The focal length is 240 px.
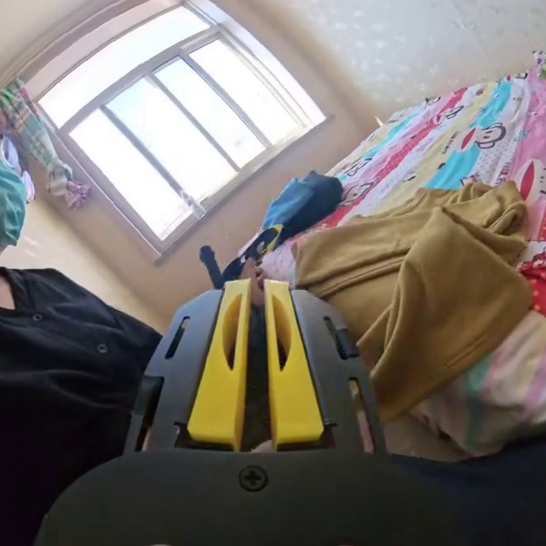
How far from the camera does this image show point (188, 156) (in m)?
1.84

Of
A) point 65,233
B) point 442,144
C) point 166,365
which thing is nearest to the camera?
point 166,365

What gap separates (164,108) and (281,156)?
1.10 meters

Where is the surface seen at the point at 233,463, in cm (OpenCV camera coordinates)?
(-0.8, 4.2, 4.3)

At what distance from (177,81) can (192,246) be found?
152.1 centimetres

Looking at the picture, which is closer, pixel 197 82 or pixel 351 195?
pixel 351 195

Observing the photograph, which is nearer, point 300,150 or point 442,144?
point 442,144

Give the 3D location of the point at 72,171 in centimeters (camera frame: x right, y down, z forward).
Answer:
(-153.0, -82.9, 140.1)

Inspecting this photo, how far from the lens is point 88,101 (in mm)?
1421

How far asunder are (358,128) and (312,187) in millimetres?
1651

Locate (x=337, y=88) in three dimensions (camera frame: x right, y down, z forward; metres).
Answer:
(0.639, -1.743, 1.918)

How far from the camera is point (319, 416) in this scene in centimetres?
6.1

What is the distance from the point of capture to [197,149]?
1858 mm

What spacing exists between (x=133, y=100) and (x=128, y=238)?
1.23 meters

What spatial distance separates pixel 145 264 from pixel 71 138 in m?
1.30

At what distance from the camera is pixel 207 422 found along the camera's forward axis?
0.188ft

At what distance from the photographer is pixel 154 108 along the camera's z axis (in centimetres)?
165.5

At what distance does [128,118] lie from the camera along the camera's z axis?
1593 millimetres

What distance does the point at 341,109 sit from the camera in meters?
1.99

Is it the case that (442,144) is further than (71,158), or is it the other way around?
(71,158)

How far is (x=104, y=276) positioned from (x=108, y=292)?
17.8 cm

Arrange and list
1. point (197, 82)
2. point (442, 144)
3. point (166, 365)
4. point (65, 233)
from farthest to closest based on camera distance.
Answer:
point (197, 82)
point (65, 233)
point (442, 144)
point (166, 365)

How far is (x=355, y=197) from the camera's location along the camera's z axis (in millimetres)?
895
